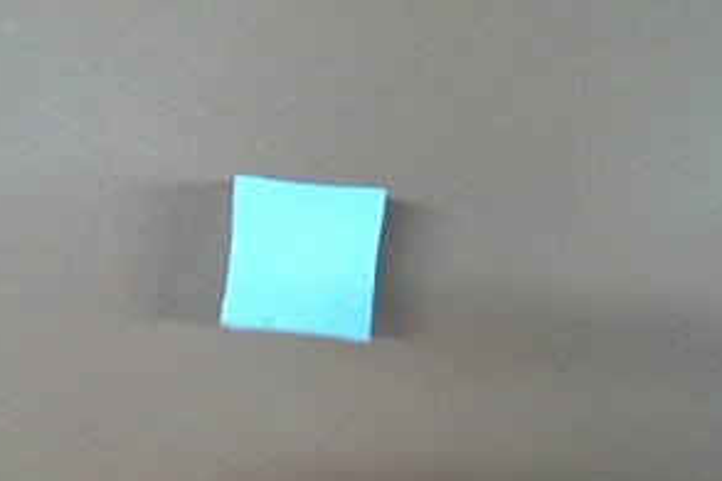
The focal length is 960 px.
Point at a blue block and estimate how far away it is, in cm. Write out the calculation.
Pixel: (301, 242)
Opposite edges: (296, 333), (311, 183)
Span in pixels = √((311 − 296)² + (333 − 183)²) = 151 px
Physical span ≈ 5.8 cm
Depth = focal length × physical span / span in pixels = 960 × 5.8 / 151 = 36.9 cm
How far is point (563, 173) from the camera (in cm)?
42.2
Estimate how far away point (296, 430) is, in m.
0.44
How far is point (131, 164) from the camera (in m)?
0.42
